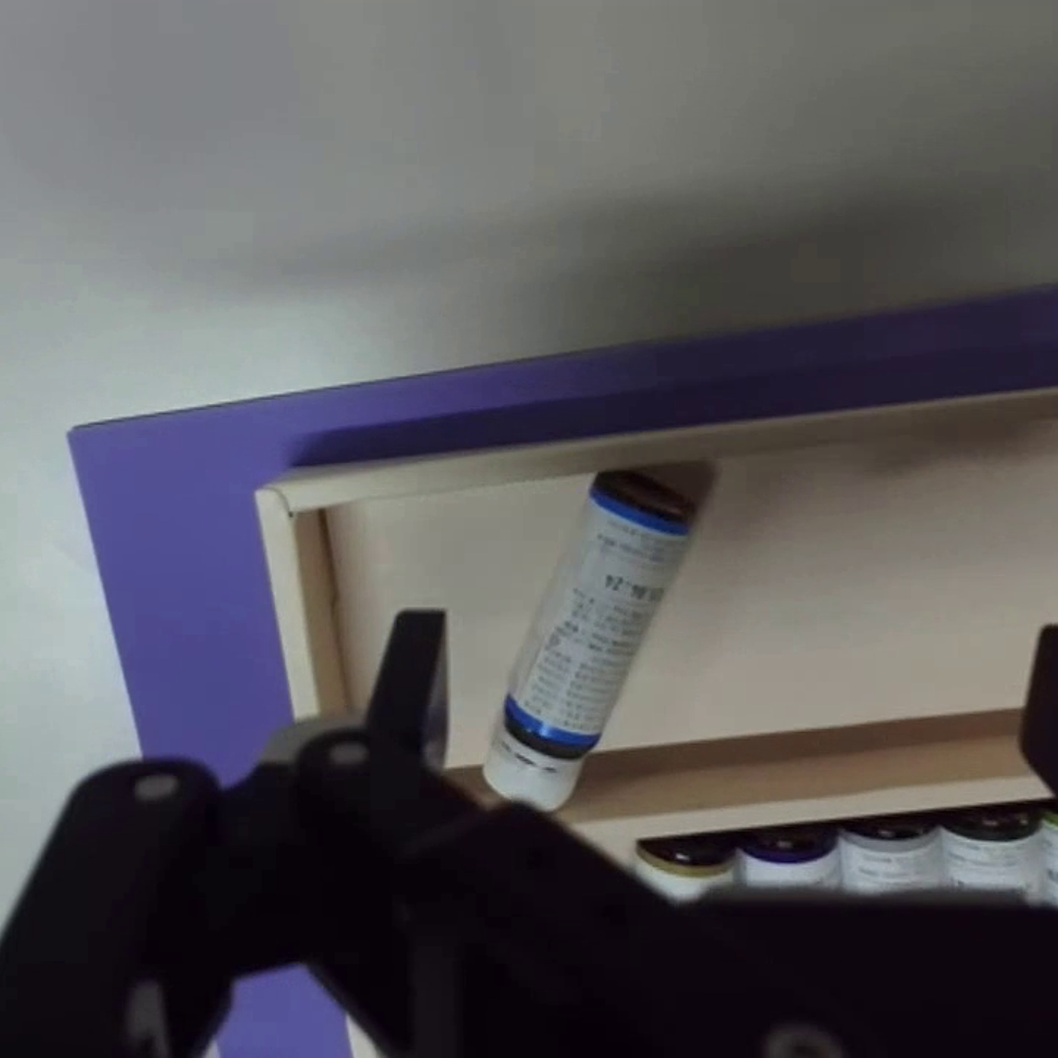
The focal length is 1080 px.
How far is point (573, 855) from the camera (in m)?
0.092
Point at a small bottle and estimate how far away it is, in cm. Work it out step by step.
Pixel: (891, 847)
Endpoints: (842, 859), (940, 850)
Size in the image = sqrt((940 - 842)^2 + (859 - 850)^2) = 98 px
Physical size: about 2.3 cm
Distance from the camera = focal length * physical size / size in the image = 1080 * 2.3 / 98 = 25.3 cm
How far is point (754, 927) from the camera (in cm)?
9.1
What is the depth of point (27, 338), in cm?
24.9
